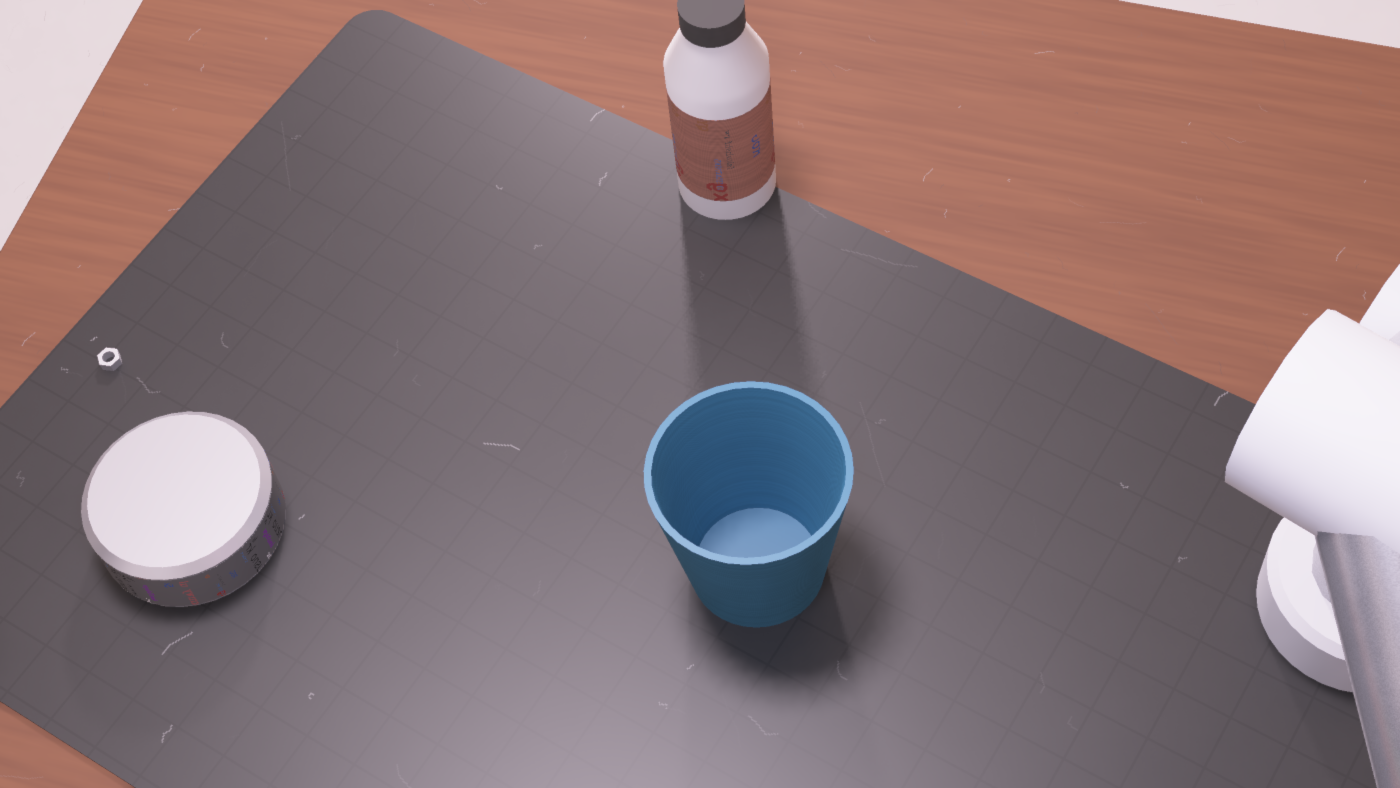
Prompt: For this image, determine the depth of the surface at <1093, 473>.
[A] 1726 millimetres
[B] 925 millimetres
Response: [B]

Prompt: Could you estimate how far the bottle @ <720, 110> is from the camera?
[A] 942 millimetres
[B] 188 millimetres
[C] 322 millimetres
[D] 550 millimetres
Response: [A]

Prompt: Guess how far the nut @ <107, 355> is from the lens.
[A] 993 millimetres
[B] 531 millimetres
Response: [A]

